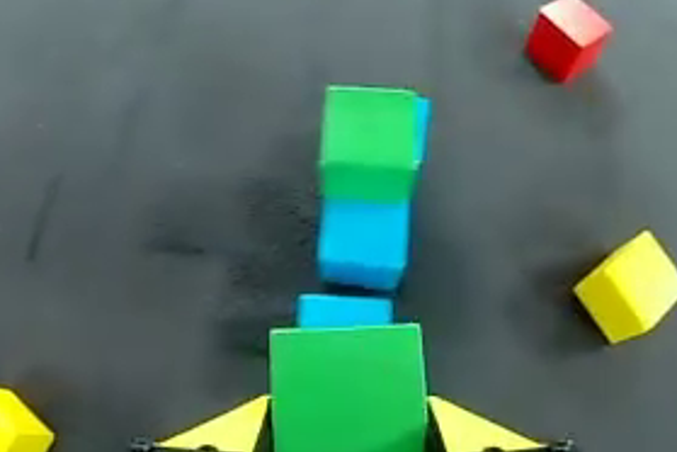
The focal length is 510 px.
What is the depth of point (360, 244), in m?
0.18
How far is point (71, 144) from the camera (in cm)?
22.7
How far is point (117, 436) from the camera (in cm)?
17.6
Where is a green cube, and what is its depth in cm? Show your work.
Pixel: (350, 387)
Edge pixels: (273, 403), (426, 397)
Apparent size = √((426 - 273)² + (403 - 397)²) = 153 px
Real size ≈ 3.1 cm
Distance from the camera = focal length · real size / apparent size = 510 · 3.1 / 153 = 10.3 cm
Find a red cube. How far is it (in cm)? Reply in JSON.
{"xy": [571, 35], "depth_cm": 22.3}
